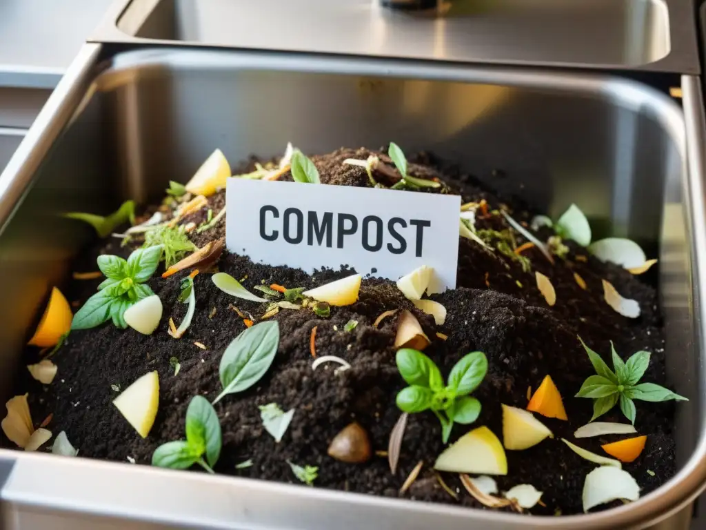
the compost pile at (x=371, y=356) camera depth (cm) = 63
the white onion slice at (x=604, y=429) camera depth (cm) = 66
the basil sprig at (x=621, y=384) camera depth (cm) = 68
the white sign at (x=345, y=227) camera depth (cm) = 69
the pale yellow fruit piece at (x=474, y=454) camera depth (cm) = 60
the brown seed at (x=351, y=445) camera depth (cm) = 60
